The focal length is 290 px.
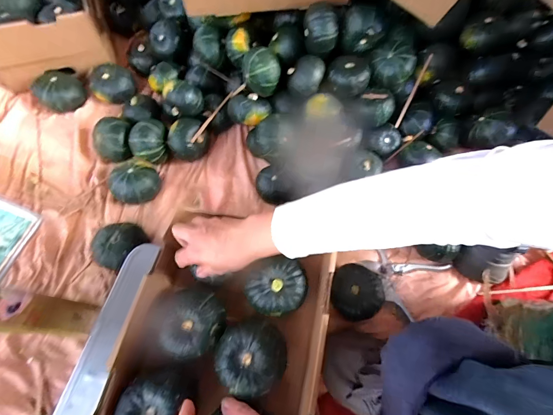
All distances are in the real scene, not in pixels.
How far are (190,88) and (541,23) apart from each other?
0.791 meters

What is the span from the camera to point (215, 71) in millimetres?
671

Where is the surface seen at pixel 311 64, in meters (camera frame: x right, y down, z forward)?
(0.071, -0.289, 0.579)

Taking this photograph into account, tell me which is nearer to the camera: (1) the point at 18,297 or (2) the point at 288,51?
(1) the point at 18,297

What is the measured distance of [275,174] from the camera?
1.980 ft

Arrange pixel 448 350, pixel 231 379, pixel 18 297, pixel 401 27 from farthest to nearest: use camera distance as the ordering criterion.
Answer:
1. pixel 401 27
2. pixel 18 297
3. pixel 231 379
4. pixel 448 350

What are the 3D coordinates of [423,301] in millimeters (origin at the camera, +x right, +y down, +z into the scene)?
(290, 185, 560)

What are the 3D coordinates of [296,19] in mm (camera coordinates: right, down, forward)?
(46, -423, 644)

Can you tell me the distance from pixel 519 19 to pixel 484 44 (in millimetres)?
93

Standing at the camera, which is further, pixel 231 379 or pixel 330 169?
pixel 330 169

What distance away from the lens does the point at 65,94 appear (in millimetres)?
697

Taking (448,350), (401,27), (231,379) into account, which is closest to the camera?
(448,350)

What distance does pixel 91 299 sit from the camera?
0.565 metres

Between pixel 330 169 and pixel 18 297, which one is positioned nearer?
pixel 18 297

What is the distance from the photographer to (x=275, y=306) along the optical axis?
41.6 cm

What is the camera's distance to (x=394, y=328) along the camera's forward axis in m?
0.530

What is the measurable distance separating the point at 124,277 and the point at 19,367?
227mm

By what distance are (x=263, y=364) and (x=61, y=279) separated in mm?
442

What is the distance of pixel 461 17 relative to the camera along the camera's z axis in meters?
0.611

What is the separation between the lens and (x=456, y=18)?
0.610m

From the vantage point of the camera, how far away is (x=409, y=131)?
65.1cm

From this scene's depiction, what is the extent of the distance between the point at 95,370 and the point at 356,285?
44.2 centimetres

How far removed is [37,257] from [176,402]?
417 millimetres
